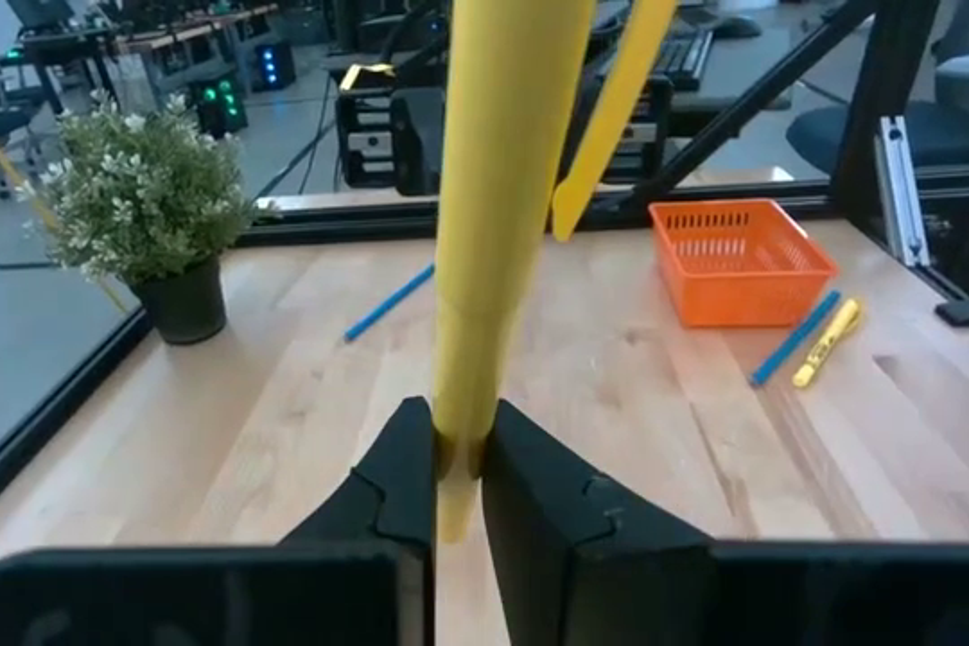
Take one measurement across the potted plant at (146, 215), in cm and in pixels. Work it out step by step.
Actual span ≈ 13.8 cm
Opposite edges: (104, 274), (204, 136)
Span in pixels = √((204 − 104)² + (274 − 136)²) = 170 px
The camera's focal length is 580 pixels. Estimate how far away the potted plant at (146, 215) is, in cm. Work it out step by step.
Distance = focal length × actual span / span in pixels = 580 × 13.8 / 170 = 47.1 cm
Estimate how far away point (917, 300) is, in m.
0.482
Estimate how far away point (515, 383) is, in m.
0.453
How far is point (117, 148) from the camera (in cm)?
45.1
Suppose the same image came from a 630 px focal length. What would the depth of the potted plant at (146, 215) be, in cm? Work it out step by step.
Distance = focal length × actual span / span in pixels = 630 × 13.8 / 170 = 51.1 cm
